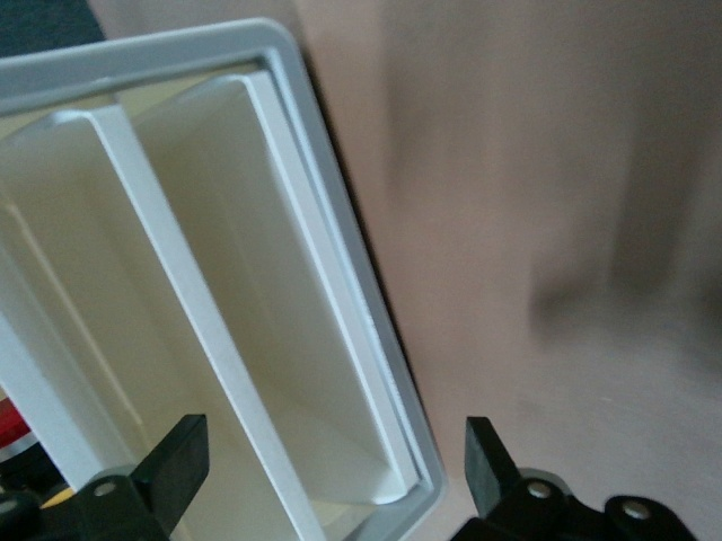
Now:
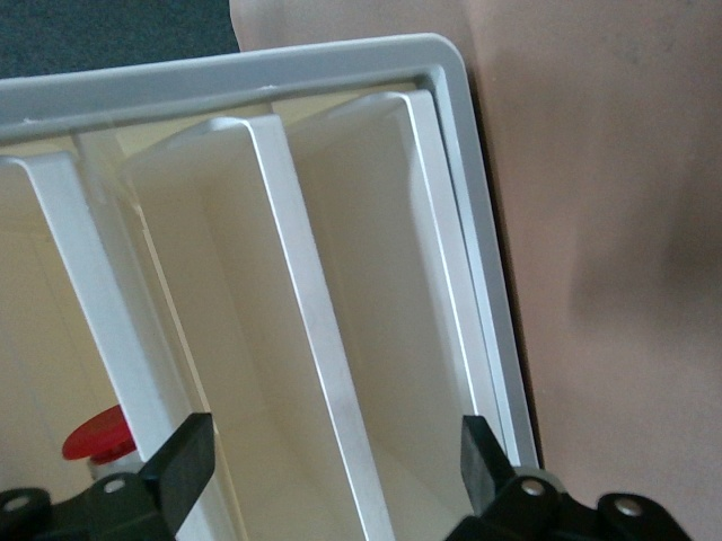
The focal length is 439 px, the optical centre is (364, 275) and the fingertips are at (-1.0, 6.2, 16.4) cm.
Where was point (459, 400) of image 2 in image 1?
[346, 359]
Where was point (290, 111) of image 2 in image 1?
[140, 98]
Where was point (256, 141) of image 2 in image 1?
[102, 132]
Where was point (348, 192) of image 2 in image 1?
[225, 173]
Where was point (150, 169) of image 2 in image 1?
[8, 167]
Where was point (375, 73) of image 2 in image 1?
[212, 59]
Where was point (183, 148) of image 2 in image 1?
[32, 143]
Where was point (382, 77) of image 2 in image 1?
[221, 61]
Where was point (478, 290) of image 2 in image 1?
[342, 257]
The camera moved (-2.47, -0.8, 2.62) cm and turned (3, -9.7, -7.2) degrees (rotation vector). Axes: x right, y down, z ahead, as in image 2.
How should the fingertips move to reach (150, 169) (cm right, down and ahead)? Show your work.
Match in image 1: (8, 167)
Lens distortion: small, but there's too little parallax to triangulate reliably
Depth: about 20.2 cm
Right of the camera = (x - centre x) * depth / focal length = (150 - 364) * 20.2 / 439 = -9.8 cm
Down from the camera = (y - centre y) * depth / focal length = (169 - 275) * 20.2 / 439 = -4.9 cm
From the fingertips = (right, down, depth) - fingertips = (-9.8, -4.9, 20.2) - (-1.0, 6.2, 16.4) = (-8.8, -11.1, 3.8) cm
Between the fingers? no
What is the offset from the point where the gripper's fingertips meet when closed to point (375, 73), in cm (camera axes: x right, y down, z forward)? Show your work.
Match in image 1: (212, 59)
Lens distortion: small
Without the rotation = (212, 59) rotated by (-3, 9.7, 7.2) degrees = (318, 82)
Parallax in x = 318 - 375 = -57 px
Pixels from centre = 318 - 364 = -46 px
Depth = (focal length * move right - pixels from centre * move ahead) / parallax = (439 * (-2.47) - (-46) * 2.62) / (-57) = (-1084.33 - (-120.52)) / (-57) = -963.81 / (-57) = 16.9 cm
Right of the camera = (x - centre x) * depth / focal length = (375 - 364) * 16.9 / 439 = 0.4 cm
Down from the camera = (y - centre y) * depth / focal length = (73 - 275) * 16.9 / 439 = -7.8 cm
From the fingertips = (right, down, depth) - fingertips = (0.4, -7.8, 16.9) - (-1.0, 6.2, 16.4) = (1.4, -14.0, 0.5) cm
Between the fingers? no
